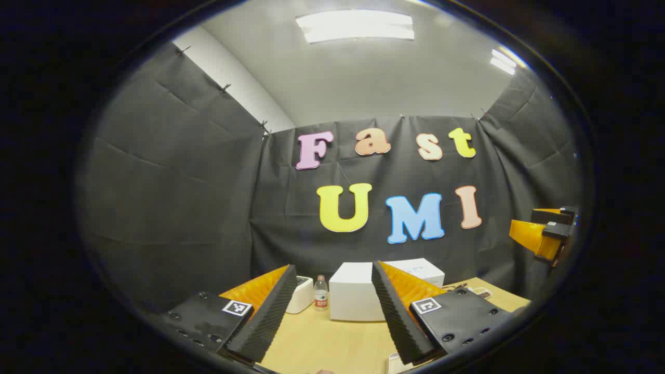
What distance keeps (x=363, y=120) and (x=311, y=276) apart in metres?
1.467

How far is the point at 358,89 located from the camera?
2253 millimetres

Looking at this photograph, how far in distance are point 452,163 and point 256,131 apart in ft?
5.652

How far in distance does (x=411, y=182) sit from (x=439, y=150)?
416 mm

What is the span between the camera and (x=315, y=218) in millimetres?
1063

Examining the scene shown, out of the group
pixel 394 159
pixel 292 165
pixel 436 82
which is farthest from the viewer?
pixel 436 82

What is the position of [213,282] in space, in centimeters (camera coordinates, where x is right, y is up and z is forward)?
(-70.2, -61.9, 63.1)

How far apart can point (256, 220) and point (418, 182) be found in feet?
3.916

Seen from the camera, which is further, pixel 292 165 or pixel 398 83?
pixel 398 83

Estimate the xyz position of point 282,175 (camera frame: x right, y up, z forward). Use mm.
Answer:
(-395, 126, 1253)

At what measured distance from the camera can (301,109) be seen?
2.824 meters

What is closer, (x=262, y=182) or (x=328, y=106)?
(x=262, y=182)

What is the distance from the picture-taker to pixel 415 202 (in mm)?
977

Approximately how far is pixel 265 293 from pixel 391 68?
9.258ft

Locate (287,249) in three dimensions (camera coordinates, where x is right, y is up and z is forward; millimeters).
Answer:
(-306, -456, 1015)

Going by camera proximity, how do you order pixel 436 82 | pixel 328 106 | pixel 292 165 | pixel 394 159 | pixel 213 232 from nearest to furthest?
pixel 213 232 → pixel 394 159 → pixel 292 165 → pixel 436 82 → pixel 328 106

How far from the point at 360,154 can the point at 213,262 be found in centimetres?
130.2

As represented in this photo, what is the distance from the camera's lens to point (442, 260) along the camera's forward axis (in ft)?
2.565

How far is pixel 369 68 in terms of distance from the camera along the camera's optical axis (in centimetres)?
181.3

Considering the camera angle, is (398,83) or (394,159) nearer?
(394,159)

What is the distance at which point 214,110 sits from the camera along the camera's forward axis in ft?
2.816

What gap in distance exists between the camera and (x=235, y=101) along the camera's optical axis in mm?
1082

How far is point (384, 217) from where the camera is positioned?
0.990 metres
